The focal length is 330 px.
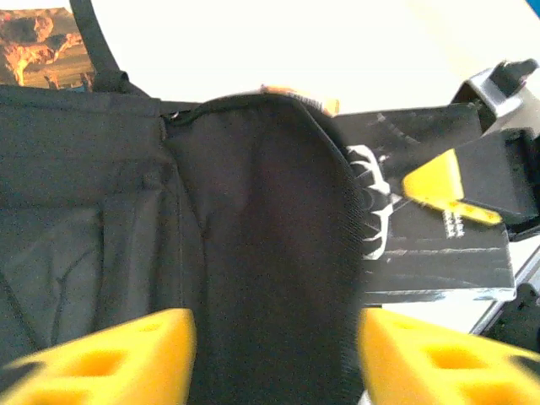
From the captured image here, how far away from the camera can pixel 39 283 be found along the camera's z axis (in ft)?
0.82

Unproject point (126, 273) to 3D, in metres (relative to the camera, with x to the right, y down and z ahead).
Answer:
(-0.115, 0.058, 0.263)

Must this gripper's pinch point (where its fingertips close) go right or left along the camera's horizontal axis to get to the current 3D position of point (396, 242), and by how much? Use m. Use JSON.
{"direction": "right", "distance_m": 0.085}

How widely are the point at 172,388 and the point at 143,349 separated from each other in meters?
0.01

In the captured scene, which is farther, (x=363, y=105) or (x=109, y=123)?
(x=363, y=105)

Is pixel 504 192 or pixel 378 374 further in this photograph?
pixel 504 192

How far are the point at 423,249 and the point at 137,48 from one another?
41.9 cm

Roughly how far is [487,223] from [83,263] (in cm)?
30.3

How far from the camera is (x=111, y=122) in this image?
285 millimetres

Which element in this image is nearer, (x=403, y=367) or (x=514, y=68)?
(x=403, y=367)

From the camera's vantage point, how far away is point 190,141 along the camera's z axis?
0.29m

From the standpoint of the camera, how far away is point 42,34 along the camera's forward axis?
1.282ft

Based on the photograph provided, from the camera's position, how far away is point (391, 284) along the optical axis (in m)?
0.23

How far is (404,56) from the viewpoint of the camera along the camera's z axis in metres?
0.58

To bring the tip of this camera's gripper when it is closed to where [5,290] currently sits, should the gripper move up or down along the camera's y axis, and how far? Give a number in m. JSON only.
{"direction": "down", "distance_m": 0.032}

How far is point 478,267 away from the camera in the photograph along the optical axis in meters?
0.22

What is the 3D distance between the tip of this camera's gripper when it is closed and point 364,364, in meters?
0.03

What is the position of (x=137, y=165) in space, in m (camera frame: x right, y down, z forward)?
(-0.118, -0.031, 0.292)

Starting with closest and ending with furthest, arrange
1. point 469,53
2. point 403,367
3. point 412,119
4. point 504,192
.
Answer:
1. point 403,367
2. point 504,192
3. point 412,119
4. point 469,53

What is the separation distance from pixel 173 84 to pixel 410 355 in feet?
1.44

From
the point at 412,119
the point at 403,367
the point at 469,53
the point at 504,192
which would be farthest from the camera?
the point at 469,53

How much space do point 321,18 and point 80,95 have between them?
1.400 ft

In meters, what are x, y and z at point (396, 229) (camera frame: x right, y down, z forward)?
(0.088, 0.021, 0.231)

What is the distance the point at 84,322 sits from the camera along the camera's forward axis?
25.3 centimetres

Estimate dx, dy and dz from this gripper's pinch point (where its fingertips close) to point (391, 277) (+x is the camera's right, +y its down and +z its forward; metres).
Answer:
(0.081, 0.018, 0.133)

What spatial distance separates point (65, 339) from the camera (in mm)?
244

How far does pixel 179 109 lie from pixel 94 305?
0.18 metres
